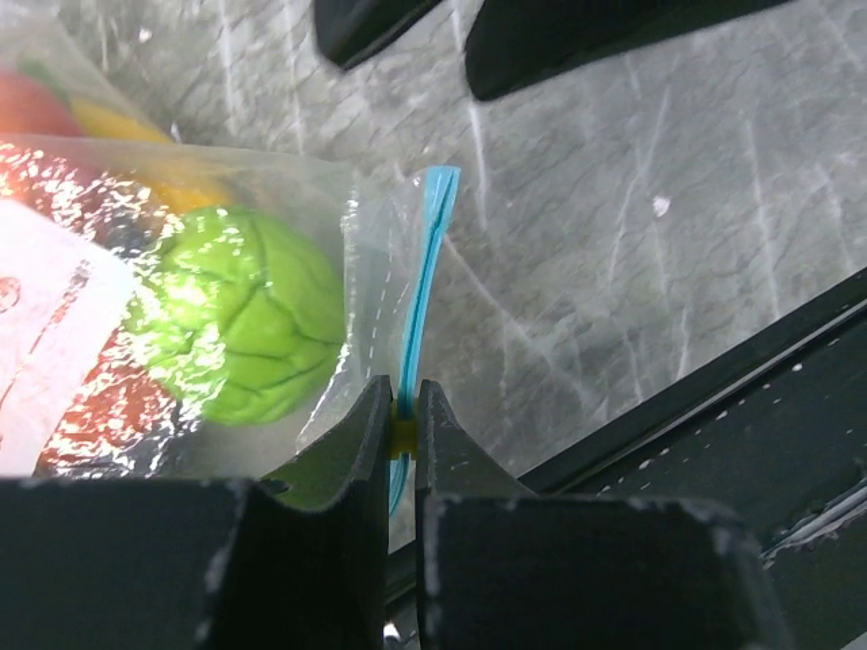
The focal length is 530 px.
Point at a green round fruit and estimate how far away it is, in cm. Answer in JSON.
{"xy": [236, 318], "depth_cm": 14.3}
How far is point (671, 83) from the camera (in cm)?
24.2
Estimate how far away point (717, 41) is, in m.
0.24
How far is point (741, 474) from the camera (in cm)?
23.6
